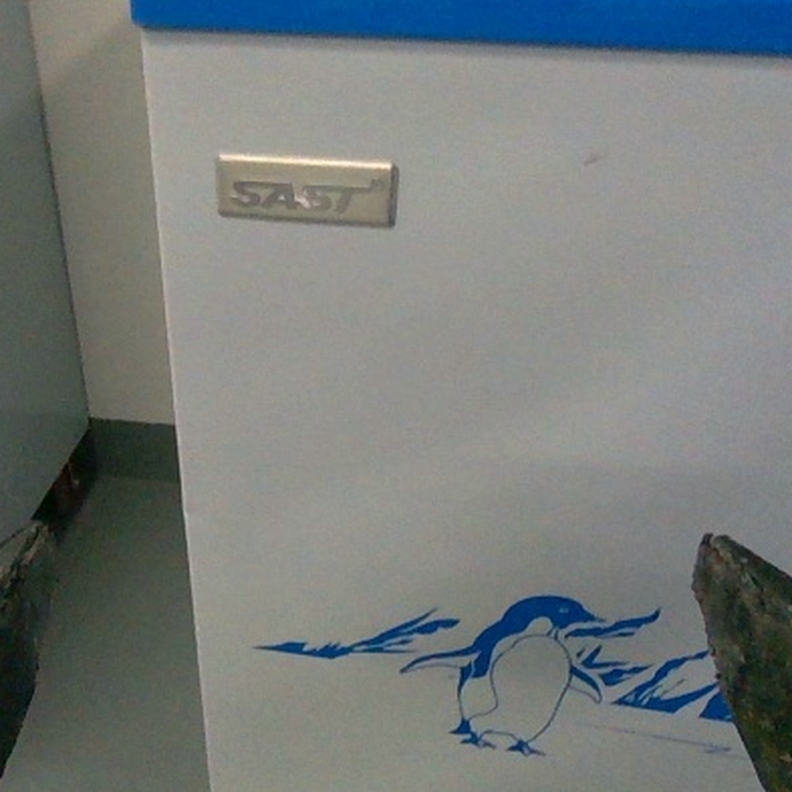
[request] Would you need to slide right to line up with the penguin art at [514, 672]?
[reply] yes
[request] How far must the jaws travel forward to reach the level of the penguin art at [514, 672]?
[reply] about 218 mm
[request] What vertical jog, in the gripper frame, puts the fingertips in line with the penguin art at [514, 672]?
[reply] down by 275 mm
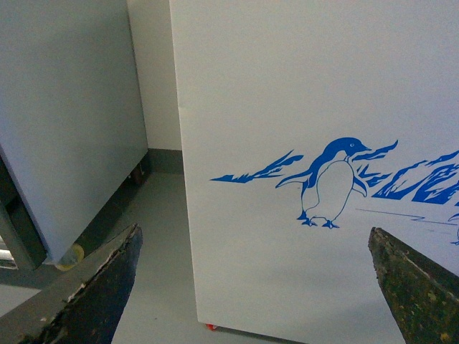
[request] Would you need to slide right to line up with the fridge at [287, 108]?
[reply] yes
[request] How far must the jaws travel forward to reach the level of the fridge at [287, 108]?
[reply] about 233 mm
